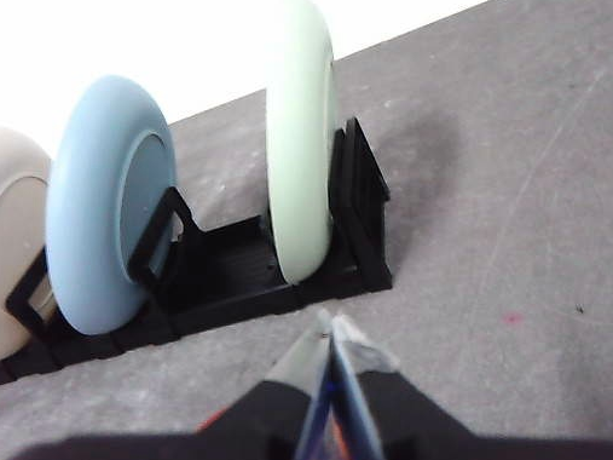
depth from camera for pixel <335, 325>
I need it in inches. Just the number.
4.8

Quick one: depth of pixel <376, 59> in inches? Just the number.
27.4

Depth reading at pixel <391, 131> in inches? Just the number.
21.5

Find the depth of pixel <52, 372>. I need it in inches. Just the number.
19.2

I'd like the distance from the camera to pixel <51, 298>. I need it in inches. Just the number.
19.6

